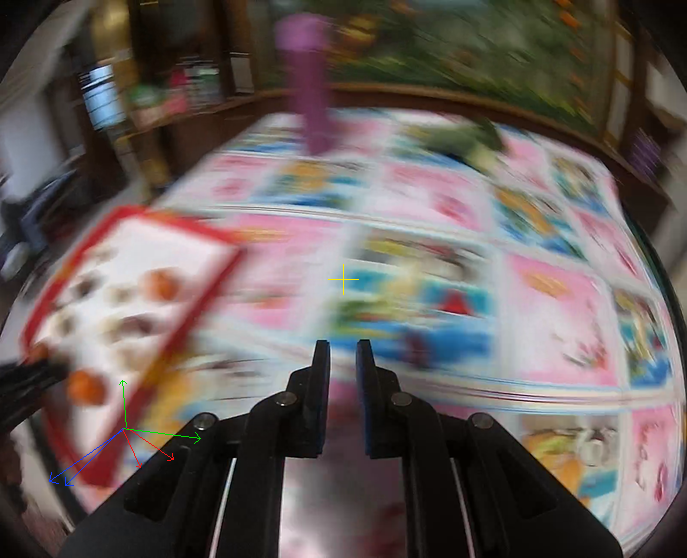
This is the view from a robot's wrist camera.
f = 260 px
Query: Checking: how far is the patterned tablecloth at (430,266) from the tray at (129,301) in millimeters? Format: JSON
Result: {"value_mm": 288}
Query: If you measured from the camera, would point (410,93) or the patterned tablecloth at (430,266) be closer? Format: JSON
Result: {"value": "patterned tablecloth at (430,266)"}
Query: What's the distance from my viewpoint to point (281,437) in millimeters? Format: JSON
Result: {"value_mm": 63}
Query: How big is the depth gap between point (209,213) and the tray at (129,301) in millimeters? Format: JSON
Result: {"value_mm": 94}
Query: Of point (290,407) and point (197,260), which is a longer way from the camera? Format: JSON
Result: {"value": "point (197,260)"}
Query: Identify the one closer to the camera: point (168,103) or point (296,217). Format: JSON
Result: {"value": "point (296,217)"}
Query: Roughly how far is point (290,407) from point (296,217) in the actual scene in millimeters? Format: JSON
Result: {"value_mm": 229}
